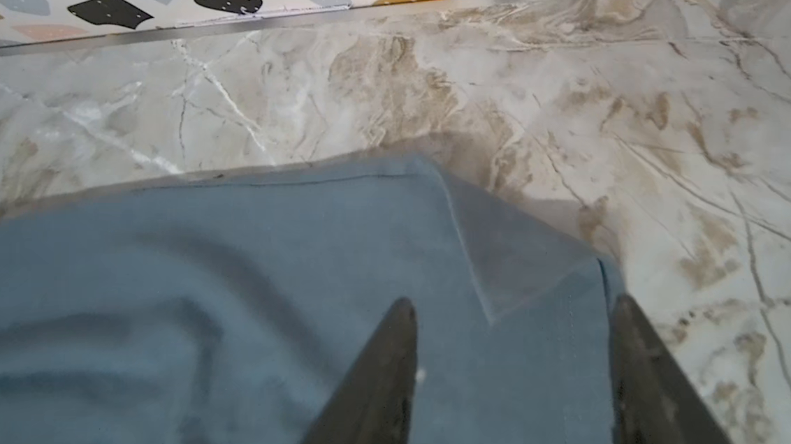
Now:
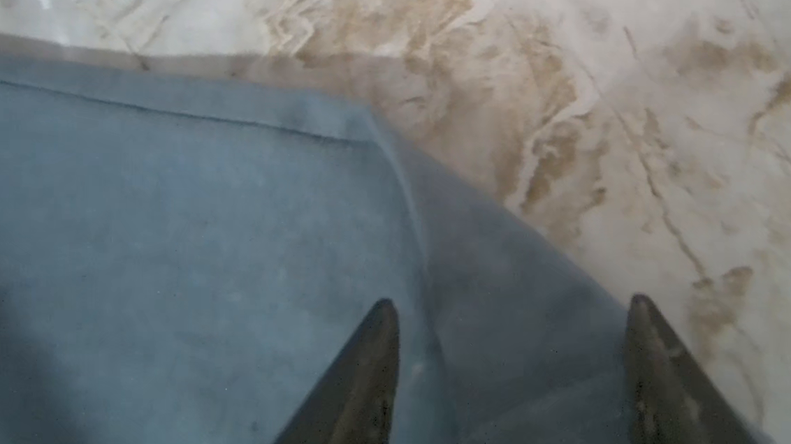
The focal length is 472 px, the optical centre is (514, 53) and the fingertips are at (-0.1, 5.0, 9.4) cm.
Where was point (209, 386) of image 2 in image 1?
[361, 299]
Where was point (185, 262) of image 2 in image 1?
[342, 247]
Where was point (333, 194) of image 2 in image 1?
[405, 202]
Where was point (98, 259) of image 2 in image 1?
[304, 255]
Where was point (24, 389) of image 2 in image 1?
[283, 317]
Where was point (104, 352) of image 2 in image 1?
[313, 294]
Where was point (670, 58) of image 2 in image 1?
[557, 104]
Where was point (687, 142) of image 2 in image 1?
[569, 142]
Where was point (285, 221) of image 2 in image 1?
[385, 219]
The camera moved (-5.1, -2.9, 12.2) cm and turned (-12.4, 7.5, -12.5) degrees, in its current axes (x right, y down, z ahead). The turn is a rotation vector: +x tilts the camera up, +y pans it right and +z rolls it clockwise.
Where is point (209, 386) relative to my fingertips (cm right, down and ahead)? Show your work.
In image 1: (361, 299)
Lens distortion: small
With the camera's turn undone = (361, 299) rotated by (12.4, -7.5, 12.5) degrees = (266, 148)
Disparity in y = 148 - 386 = -238 px
Pixels from centre = 148 - 53 = 95 px
Depth = (focal length · move down - pixels from centre · move ahead) / disparity = (472 · (-2.9) - 95 · 12.2) / (-238) = (-1368.8 - 1159) / (-238) = -2527.8 / (-238) = 10.6 cm
Right of the camera ≈ -6.9 cm
Down from the camera ≈ 7.0 cm
Offset = (right, down, depth) - fingertips = (-6.9, 7.0, 10.6) - (-0.1, 5.0, 9.4) = (-6.8, 2.0, 1.2) cm
Would closing now pinch that exact spot? no
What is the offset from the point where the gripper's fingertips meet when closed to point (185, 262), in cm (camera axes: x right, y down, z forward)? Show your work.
In image 1: (342, 247)
Lens distortion: small, but non-square pixels can throw off triangulation
Depth by eye ≈ 11.0 cm
Right of the camera ≈ -7.7 cm
Down from the camera ≈ 4.6 cm
Offset = (right, down, depth) - fingertips = (-7.7, 4.6, 11.0) - (-0.1, 5.0, 9.4) = (-7.6, -0.4, 1.6) cm
Would closing now pinch that exact spot? no
